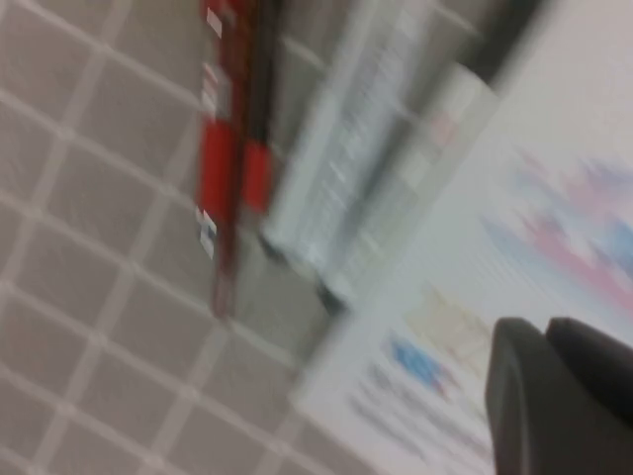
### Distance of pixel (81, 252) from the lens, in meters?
Somewhere near 0.285 meters.

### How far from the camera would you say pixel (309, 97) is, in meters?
Close to 0.259 meters.

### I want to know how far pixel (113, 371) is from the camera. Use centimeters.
It's 29.4 centimeters away.

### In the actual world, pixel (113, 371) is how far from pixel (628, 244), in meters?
Roughly 0.240 meters.

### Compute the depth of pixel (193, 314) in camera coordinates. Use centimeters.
Around 28.3 centimeters.

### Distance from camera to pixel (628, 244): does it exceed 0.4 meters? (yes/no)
No

